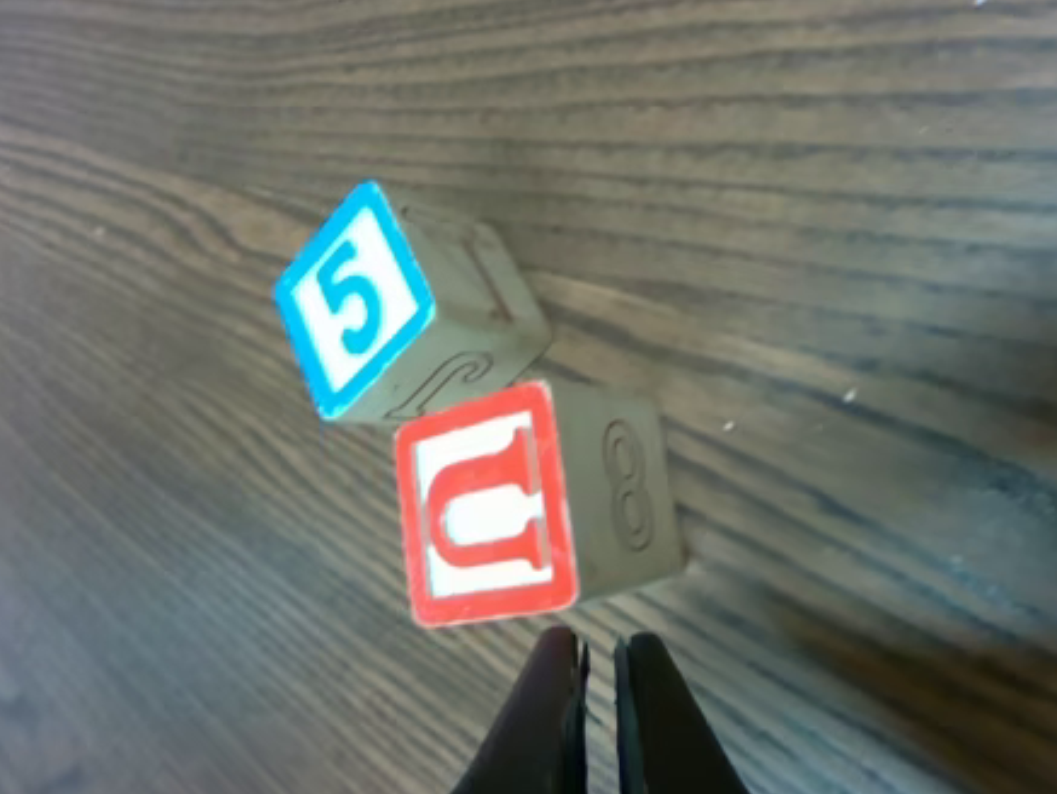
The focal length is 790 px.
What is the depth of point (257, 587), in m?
0.181
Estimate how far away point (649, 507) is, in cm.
12.0
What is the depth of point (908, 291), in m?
0.111
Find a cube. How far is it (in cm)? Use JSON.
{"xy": [535, 492], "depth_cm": 10.4}
